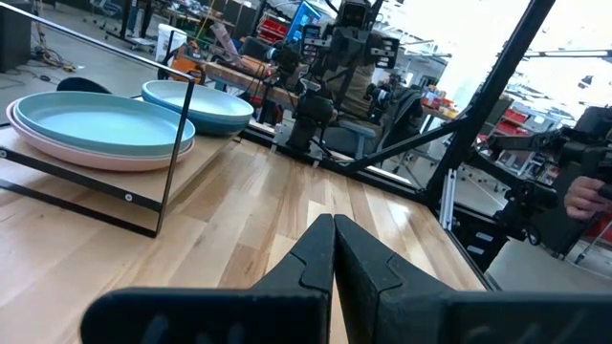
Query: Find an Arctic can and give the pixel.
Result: not visible
Query: Depth to pixel [360, 49], please. (Unit: centimeters)
Result: approx. 53.0 cm
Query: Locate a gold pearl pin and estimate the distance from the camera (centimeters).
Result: not found
Query: what is distance of the pink plate at [96, 160] to the camera
(Unit: centimeters)
Result: approx. 30.8 cm
Query: Tell me the distance from the viewpoint to pixel [24, 172]. (Unit: centimeters)
Result: approx. 35.9 cm
